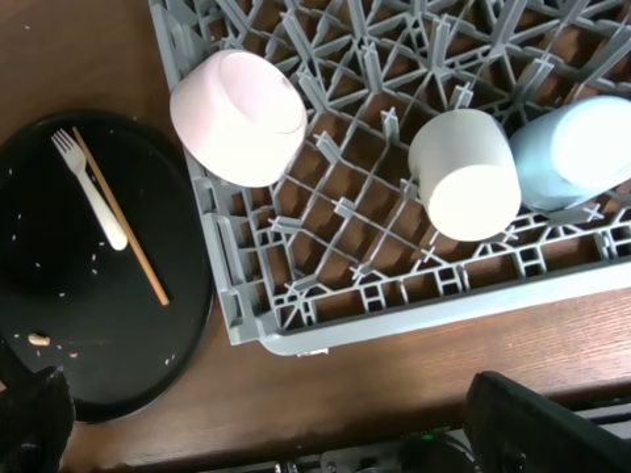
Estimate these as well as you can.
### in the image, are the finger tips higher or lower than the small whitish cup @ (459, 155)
lower

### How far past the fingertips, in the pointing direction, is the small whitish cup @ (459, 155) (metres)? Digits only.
0.207

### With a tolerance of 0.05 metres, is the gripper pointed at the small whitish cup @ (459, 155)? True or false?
false

